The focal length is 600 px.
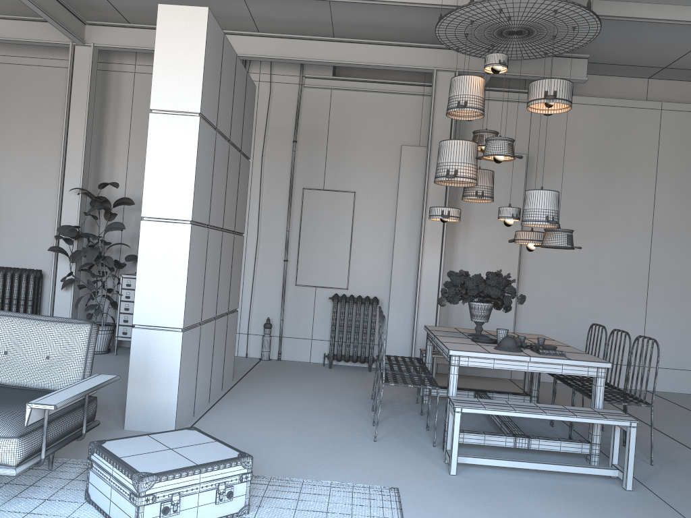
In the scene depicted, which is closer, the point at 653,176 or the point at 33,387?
the point at 33,387

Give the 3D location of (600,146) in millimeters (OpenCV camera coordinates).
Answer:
(3429, -1518, 8035)

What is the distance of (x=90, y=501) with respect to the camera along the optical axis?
3.19 m

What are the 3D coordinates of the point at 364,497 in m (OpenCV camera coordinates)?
(0.11, 1.43, 3.58)

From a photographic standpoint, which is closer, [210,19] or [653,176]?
[210,19]

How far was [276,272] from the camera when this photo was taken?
815cm

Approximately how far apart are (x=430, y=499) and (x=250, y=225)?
5237mm

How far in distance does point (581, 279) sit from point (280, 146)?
4438mm

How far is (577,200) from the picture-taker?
26.4 feet

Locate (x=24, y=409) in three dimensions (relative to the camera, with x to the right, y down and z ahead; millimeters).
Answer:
(-1692, 792, 3155)

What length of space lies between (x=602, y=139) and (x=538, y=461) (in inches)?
209

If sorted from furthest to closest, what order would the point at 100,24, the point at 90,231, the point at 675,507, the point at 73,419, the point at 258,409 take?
1. the point at 90,231
2. the point at 100,24
3. the point at 258,409
4. the point at 675,507
5. the point at 73,419

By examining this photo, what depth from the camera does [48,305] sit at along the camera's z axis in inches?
324

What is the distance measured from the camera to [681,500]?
3946 mm

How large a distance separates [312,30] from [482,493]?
6007 millimetres

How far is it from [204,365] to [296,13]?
14.4ft

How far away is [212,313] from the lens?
5.42 m

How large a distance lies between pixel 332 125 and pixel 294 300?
2.43 metres

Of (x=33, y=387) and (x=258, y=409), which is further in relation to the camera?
(x=258, y=409)

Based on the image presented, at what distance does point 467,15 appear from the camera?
5.31 m

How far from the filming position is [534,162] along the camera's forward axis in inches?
317

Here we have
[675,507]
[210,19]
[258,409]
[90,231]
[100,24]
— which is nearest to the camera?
[675,507]

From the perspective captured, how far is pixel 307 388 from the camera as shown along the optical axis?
6490mm
